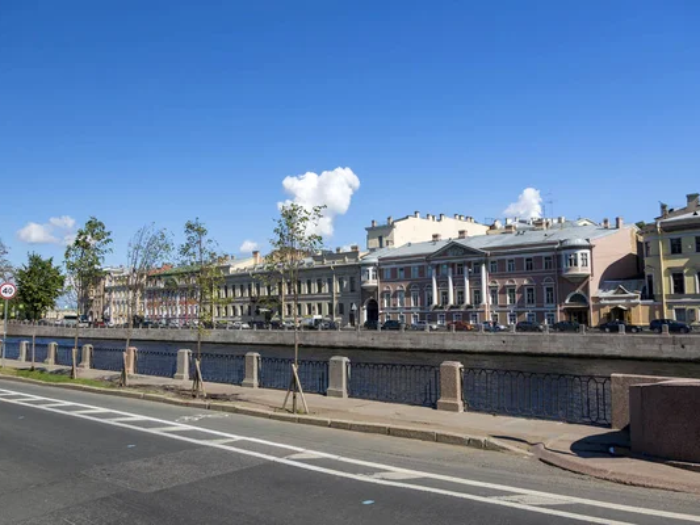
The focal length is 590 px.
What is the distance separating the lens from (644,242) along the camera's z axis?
60700 millimetres

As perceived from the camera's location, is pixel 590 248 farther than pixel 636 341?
Yes

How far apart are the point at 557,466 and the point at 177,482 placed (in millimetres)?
5458

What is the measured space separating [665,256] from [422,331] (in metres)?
25.8

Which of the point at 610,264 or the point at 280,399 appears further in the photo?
the point at 610,264

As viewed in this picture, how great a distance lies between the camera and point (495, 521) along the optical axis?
6.11m

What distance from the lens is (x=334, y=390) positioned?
16405 mm

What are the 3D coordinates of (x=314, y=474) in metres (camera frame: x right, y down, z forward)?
(-0.50, 2.98, 8.29)

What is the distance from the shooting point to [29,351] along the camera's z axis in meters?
38.1

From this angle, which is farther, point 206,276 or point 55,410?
point 206,276

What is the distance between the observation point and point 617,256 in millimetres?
67042

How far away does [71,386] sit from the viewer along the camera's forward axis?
64.7 ft

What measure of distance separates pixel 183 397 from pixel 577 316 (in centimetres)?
5708

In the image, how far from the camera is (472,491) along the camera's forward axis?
7310 mm

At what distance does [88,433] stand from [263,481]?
17.1 feet

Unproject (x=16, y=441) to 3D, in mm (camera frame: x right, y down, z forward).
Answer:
(-5995, 3225, 10730)

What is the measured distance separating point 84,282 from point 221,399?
45.8 feet

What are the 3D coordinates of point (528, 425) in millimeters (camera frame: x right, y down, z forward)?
(3511, 3215, 11490)

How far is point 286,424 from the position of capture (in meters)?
12.8

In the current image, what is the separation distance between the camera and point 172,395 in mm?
17109

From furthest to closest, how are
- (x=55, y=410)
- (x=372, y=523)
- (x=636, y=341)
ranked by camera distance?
(x=636, y=341) > (x=55, y=410) > (x=372, y=523)

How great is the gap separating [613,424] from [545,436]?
4.99ft

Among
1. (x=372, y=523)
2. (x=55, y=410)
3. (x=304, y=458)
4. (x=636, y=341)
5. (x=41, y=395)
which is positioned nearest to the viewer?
(x=372, y=523)
